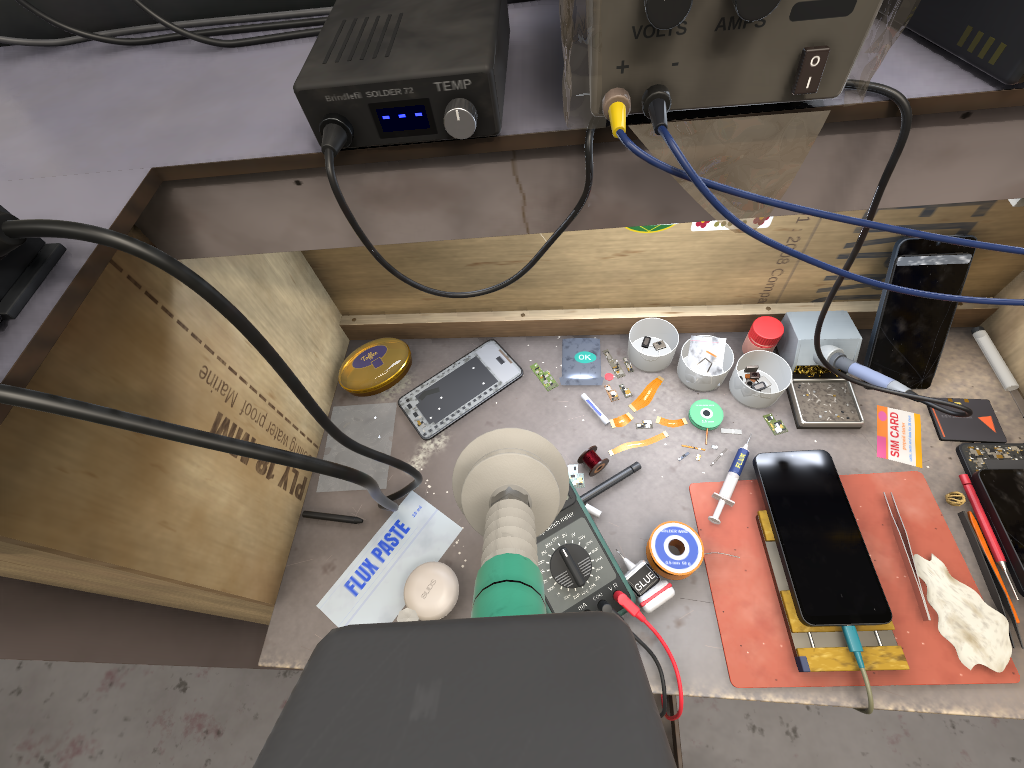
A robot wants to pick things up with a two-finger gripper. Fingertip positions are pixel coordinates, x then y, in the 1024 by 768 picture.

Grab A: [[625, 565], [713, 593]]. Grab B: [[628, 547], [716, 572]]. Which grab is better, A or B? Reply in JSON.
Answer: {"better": "B", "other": "slips"}

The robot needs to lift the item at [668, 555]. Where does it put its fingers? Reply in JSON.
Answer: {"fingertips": [[642, 528], [704, 578]]}

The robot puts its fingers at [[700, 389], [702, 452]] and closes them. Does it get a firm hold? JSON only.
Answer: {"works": false, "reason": "slips"}

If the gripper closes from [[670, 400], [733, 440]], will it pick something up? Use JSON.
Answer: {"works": true}

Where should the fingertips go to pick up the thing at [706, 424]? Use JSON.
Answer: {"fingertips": [[680, 403], [731, 426]]}

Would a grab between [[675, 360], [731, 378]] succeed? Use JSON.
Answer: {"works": true}

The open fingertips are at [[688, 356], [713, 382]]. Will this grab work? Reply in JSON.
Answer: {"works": false, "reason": "too_narrow"}

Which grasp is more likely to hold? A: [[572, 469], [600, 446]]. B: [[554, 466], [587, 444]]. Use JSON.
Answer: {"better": "A", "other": "slips"}

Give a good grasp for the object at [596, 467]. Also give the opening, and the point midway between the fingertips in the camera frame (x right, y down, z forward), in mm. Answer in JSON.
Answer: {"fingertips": [[576, 476], [608, 452]], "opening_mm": 46, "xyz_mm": [90, 90, 545]}

